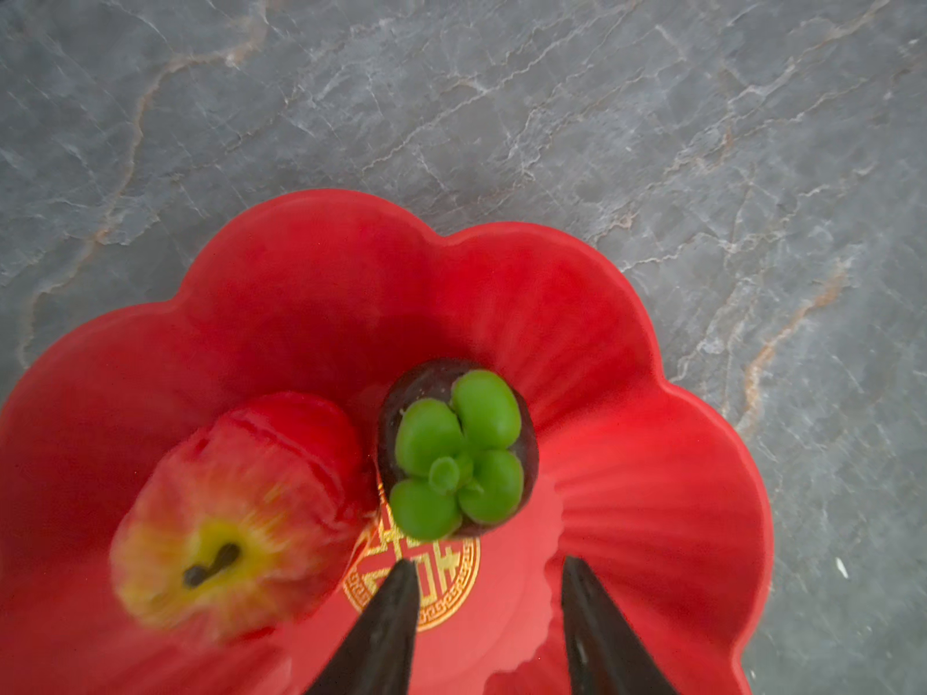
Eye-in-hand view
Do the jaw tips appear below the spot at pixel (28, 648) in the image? no
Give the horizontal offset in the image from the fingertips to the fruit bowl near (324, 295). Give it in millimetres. 61 mm to the left
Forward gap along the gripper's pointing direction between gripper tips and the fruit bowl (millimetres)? 79 mm
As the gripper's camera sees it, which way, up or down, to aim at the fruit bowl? up
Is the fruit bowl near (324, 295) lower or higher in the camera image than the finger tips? higher
